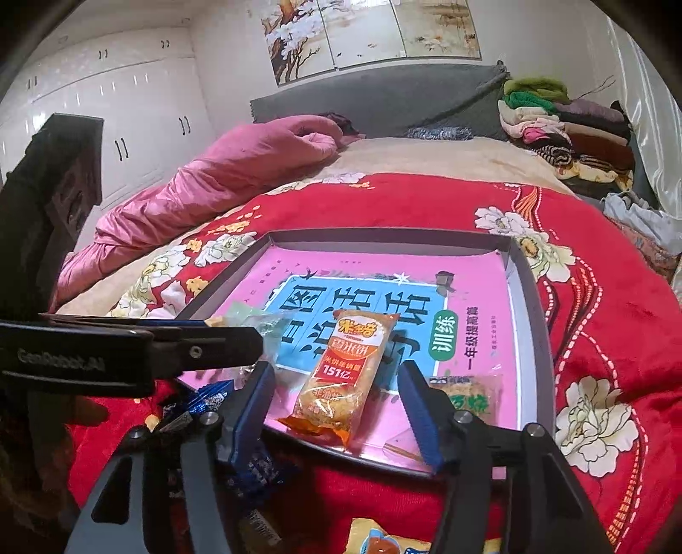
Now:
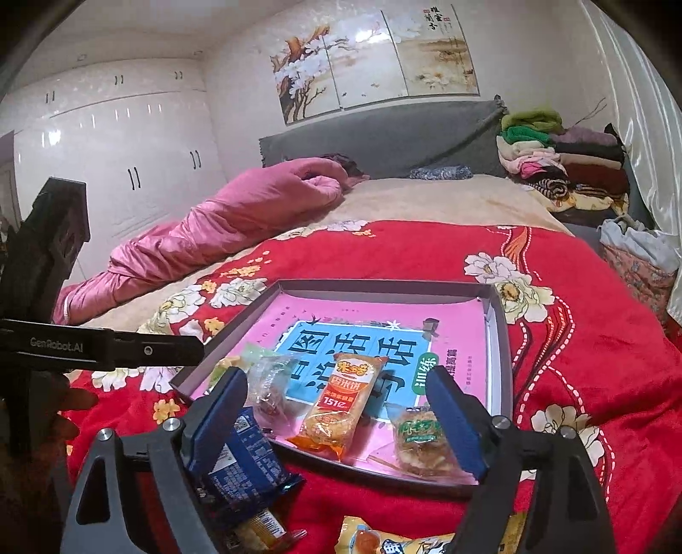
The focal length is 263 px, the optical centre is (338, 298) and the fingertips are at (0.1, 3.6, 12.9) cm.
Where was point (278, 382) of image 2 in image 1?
[266, 347]
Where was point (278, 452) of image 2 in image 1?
[268, 440]
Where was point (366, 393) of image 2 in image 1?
[376, 360]
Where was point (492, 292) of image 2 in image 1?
[512, 244]
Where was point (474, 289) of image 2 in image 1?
[492, 240]
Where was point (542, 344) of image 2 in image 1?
[572, 306]
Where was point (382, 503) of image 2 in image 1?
[401, 501]
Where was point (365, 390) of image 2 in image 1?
[374, 355]
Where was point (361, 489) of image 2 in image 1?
[374, 485]
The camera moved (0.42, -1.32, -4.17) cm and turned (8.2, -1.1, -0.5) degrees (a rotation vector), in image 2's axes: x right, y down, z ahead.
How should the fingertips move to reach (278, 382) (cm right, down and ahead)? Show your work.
Match in image 1: (266, 347)
Lens distortion: too large to triangulate
Depth ≈ 20.0 cm
Right of the camera ≈ -4.8 cm
Down from the camera ≈ 6.8 cm
From the fingertips = (right, down, depth) - fingertips = (-4.8, 6.8, 20.0) - (0.1, 3.6, 12.9) = (-4.9, 3.2, 7.1) cm
Between the fingers? no
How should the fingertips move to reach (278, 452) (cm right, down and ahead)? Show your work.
Match in image 1: (268, 440)
Lens distortion: too large to triangulate
Depth ≈ 16.2 cm
Right of the camera ≈ -4.3 cm
Down from the camera ≈ 11.1 cm
From the fingertips = (right, down, depth) - fingertips = (-4.3, 11.1, 16.2) - (0.1, 3.6, 12.9) = (-4.4, 7.5, 3.3) cm
Between the fingers? no
